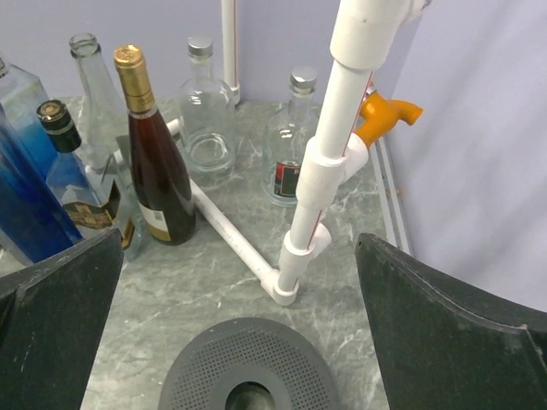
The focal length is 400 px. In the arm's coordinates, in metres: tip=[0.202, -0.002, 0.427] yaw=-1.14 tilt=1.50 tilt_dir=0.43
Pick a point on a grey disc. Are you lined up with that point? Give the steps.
Grey disc: pixel (249, 366)
Going straight down, the gripper lands at: (248, 396)
Offset right in the picture: about 0.001 m
Offset up in the picture: about 0.030 m
Picture right, in the arm's axes = (cos(yaw), sin(yaw)) = (cos(-1.14), sin(-1.14)) = (0.418, -0.909)
Picture up, in the arm's axes = (-sin(yaw), cos(yaw)) = (0.909, 0.418)
Move = offset right * picture right + offset up * picture up = 0.001 * (0.418, -0.909) + 0.030 * (0.909, 0.418) = (0.028, 0.012) m
Goal = tip + move = (0.202, -0.002) + (0.028, 0.012) = (0.230, 0.010) m
Length of the move = sqrt(0.028^2 + 0.012^2) = 0.030 m
Lined up (within 0.02 m)? 0.030 >= 0.02, so no
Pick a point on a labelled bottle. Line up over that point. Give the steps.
Labelled bottle: pixel (7, 93)
Going straight down, the gripper lands at: (248, 396)
Offset right in the picture: about -0.248 m
Offset up in the picture: about 0.245 m
Picture right, in the arm's axes = (cos(yaw), sin(yaw)) = (cos(-1.14), sin(-1.14)) = (0.418, -0.909)
Picture up, in the arm's axes = (-sin(yaw), cos(yaw)) = (0.909, 0.418)
Move = offset right * picture right + offset up * picture up = -0.248 * (0.418, -0.909) + 0.245 * (0.909, 0.418) = (0.119, 0.328) m
Goal = tip + move = (0.202, -0.002) + (0.119, 0.328) = (0.321, 0.326) m
Length of the move = sqrt(0.119^2 + 0.328^2) = 0.349 m
Lined up before the move (within 0.02 m)? 0.349 >= 0.02, so no
